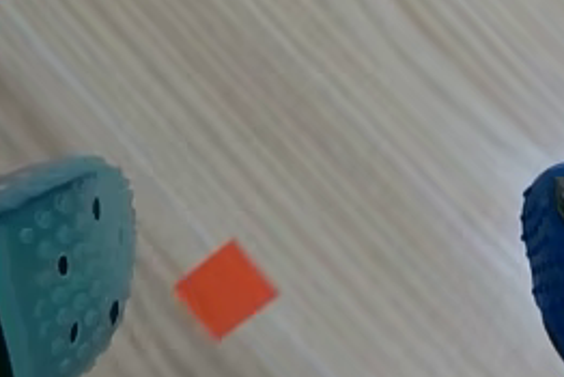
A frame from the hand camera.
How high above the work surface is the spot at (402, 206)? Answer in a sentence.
It's 0.0 centimeters up.
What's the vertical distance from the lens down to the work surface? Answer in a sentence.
It's 22.1 centimeters up.
